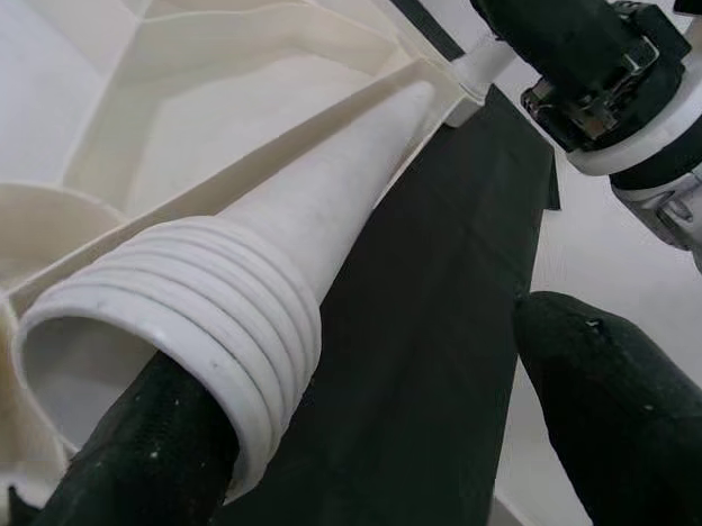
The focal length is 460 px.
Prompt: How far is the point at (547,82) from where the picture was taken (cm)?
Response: 17.2

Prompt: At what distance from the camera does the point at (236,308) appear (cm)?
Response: 6.7

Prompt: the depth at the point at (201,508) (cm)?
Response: 6.3

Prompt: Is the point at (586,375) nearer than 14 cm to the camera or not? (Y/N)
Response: Y

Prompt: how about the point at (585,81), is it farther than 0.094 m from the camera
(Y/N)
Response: Y

